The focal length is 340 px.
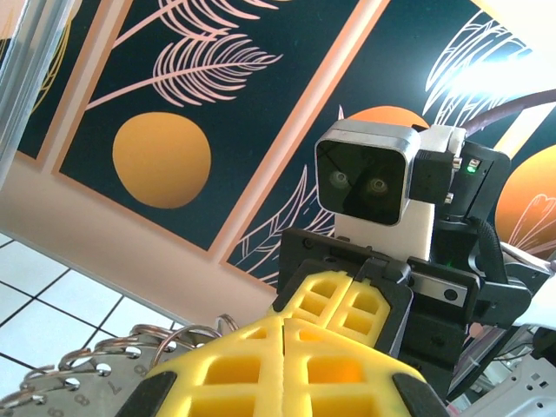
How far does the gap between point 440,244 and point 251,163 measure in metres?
0.427

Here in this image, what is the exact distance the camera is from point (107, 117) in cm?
59.8

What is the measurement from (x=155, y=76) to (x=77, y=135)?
17.8 centimetres

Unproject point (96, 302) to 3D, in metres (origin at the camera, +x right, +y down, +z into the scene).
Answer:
(-0.292, 0.150, 0.555)

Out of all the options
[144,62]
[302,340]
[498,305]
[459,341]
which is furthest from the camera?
[144,62]

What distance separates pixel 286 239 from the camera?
194mm

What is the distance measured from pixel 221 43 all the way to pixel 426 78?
0.351 metres

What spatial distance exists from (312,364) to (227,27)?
594 millimetres

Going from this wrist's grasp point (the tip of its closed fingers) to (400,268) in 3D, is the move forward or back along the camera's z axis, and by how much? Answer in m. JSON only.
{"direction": "forward", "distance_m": 0.066}

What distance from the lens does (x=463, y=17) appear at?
1.819ft

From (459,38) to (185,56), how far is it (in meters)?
0.455

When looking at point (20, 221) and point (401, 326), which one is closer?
point (401, 326)

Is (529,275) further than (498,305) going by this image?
Yes

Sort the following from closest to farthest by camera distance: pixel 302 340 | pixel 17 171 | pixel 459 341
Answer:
pixel 302 340 < pixel 459 341 < pixel 17 171

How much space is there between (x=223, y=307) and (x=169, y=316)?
120 mm

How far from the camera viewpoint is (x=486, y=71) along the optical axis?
58.1cm

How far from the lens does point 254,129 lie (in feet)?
1.997

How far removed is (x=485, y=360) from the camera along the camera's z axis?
0.690 metres

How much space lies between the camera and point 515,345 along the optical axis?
660 mm

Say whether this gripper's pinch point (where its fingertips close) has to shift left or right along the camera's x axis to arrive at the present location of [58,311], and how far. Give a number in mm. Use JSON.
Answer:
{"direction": "left", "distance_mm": 321}

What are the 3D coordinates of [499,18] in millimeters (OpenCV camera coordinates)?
(364, -313, 556)

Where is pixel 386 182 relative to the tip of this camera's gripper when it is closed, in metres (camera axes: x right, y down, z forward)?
(0.047, -0.046, 0.057)

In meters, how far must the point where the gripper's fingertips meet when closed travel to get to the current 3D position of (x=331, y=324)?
0.049

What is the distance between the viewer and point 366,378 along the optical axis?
0.210 feet

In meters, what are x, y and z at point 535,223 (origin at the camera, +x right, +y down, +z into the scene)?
(0.511, 0.026, 0.670)

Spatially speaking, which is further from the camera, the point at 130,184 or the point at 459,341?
the point at 130,184

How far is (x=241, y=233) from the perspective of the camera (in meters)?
0.668
